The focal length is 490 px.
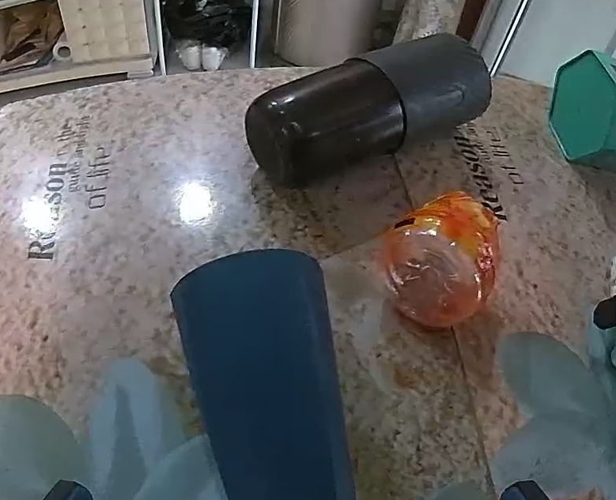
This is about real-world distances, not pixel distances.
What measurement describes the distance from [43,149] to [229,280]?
0.242 m

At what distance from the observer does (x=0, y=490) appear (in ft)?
0.655

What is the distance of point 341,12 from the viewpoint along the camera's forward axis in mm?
1458

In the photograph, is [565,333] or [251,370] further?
[565,333]

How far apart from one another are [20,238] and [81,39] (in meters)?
1.432

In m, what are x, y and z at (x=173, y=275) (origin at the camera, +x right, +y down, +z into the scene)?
(-0.081, 0.014, 0.287)

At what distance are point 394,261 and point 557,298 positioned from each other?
5.49 inches

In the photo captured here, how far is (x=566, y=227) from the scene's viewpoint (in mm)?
354

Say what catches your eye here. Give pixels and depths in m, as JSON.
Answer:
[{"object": "flowered table", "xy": [126, 265], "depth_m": 0.287}, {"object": "blue tumbler", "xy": [264, 388], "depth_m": 0.191}]

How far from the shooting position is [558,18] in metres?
1.363

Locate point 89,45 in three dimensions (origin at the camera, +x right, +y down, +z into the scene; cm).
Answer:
(-71.7, -72.5, 142.4)

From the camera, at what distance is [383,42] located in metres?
1.639

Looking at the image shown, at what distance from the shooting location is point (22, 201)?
31.0 centimetres

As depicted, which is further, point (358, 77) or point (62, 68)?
point (62, 68)

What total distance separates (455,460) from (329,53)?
1.560 m

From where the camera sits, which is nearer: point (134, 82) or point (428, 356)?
point (428, 356)

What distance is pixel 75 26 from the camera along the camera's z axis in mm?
1355

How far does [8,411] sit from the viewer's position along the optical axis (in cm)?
22.6
